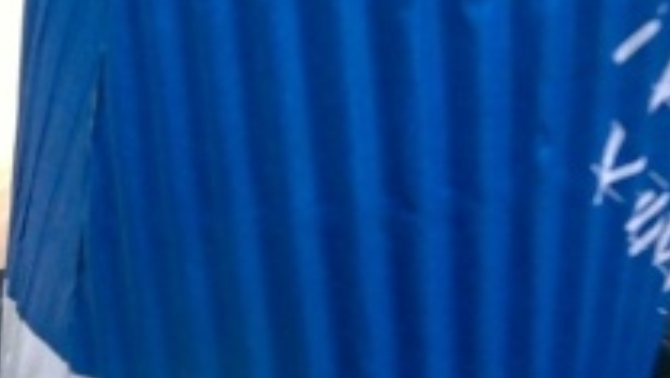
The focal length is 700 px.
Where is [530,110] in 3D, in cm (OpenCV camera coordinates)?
(1.2, -0.5, 4.5)

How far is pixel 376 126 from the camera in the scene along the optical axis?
0.144 feet

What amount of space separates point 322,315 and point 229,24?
1.9 cm

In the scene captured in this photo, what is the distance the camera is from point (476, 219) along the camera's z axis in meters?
0.046

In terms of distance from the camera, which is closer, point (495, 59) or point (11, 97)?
point (495, 59)

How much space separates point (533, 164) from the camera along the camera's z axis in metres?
0.046

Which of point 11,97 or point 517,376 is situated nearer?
point 517,376

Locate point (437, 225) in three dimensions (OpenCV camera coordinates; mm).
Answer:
(6, 2, 46)

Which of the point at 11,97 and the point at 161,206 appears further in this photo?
the point at 11,97

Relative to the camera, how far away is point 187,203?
0.045 m

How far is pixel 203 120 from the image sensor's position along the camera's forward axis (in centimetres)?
4.4

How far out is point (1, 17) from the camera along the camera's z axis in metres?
0.407

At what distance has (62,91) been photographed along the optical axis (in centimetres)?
4.8

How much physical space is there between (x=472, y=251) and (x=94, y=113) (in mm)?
26

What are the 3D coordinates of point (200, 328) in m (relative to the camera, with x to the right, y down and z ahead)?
(-0.009, 0.010, 0.047)

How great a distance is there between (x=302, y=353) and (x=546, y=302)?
0.017 meters

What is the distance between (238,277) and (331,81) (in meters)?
0.014

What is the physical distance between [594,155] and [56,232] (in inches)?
1.51

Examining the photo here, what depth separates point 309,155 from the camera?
44mm

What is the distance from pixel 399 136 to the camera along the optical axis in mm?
44

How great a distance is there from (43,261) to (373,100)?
0.029 meters
